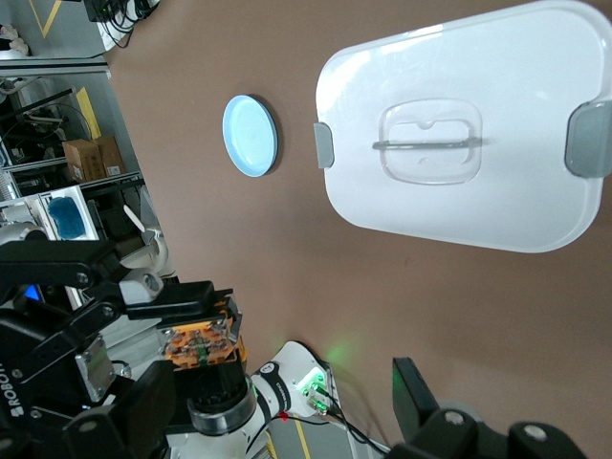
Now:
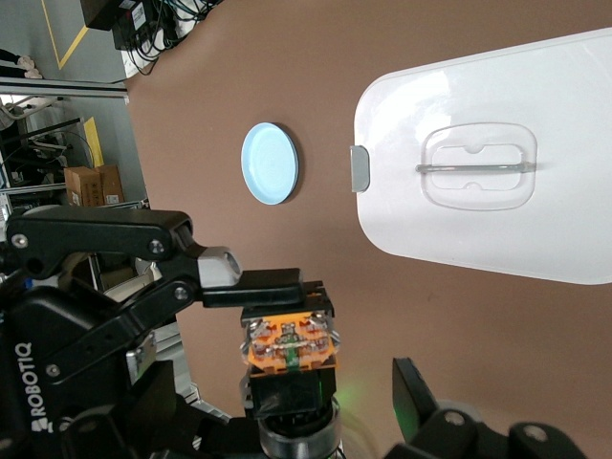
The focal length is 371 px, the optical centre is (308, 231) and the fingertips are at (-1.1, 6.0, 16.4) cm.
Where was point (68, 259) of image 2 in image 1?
[19, 286]
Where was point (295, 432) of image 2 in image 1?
[215, 409]
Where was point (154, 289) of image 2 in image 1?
[88, 307]
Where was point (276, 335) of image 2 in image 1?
[186, 339]
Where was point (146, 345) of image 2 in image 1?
[93, 347]
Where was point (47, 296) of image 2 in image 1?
[6, 317]
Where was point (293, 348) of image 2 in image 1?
[200, 349]
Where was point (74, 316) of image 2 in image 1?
[29, 331]
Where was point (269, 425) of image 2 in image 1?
[194, 405]
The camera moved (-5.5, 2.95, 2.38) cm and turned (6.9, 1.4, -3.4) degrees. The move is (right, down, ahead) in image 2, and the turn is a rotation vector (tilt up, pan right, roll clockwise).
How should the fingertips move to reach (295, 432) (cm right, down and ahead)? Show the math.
In image 1: (215, 409)
Lens distortion: small
Corrected for the turn = (215, 409) rotated by (-6.9, -1.4, 3.4) degrees = (186, 462)
Shift in x = 186 - 295 = -109 px
Pixels from centre = 186 - 308 = -122 px
Depth = (focal length × move right - pixels from centre × move ahead) / shift = (371 × (-5.5) - (-122) × 2.38) / (-109) = (-2040.5 - (-290.36)) / (-109) = -1750.14 / (-109) = 16.1 cm
Right of the camera = (x - centre x) × depth / focal length = (295 - 308) × 16.1 / 371 = -0.6 cm
Down from the camera = (y - centre y) × depth / focal length = (432 - 231) × 16.1 / 371 = 8.7 cm
From the fingertips = (right, down, depth) - fingertips = (-0.6, 8.7, 16.1) - (-1.1, 6.0, 16.4) = (0.5, 2.7, -0.3) cm
Would the fingertips close on that exact spot? no
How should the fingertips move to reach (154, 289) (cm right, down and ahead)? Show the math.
In image 1: (88, 307)
Lens distortion: small
Corrected for the turn = (88, 307) rotated by (-6.9, -1.4, 3.4) degrees = (63, 342)
Shift in x = 63 - 154 = -91 px
Pixels from centre = 63 - 308 = -245 px
Depth = (focal length × move right - pixels from centre × move ahead) / shift = (371 × (-5.5) - (-245) × 2.38) / (-91) = (-2040.5 - (-583.1)) / (-91) = -1457.4 / (-91) = 16.0 cm
Right of the camera = (x - centre x) × depth / focal length = (154 - 308) × 16.0 / 371 = -6.6 cm
Down from the camera = (y - centre y) × depth / focal length = (289 - 231) × 16.0 / 371 = 2.5 cm
From the fingertips = (right, down, depth) - fingertips = (-6.6, 2.5, 16.0) - (-1.1, 6.0, 16.4) = (-5.5, -3.5, -0.4) cm
Would the fingertips close on that exact spot? no
